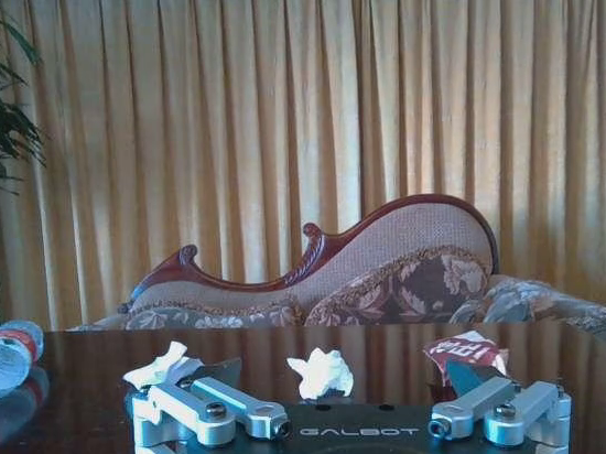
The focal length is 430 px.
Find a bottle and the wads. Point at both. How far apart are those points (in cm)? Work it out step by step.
Bottle: at (3, 347), depth ≈ 50.3 cm
Wads: at (320, 374), depth ≈ 46.1 cm
Offset across the image ≈ 37.4 cm
Depth offset = 50.3 - 46.1 = 4.2 cm
Distance = √(offset across the image² + depth offset²) = √(37.4² + 4.2²) = 37.6 cm
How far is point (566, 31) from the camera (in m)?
2.302
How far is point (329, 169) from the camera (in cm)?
240.9
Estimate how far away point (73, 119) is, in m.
2.441
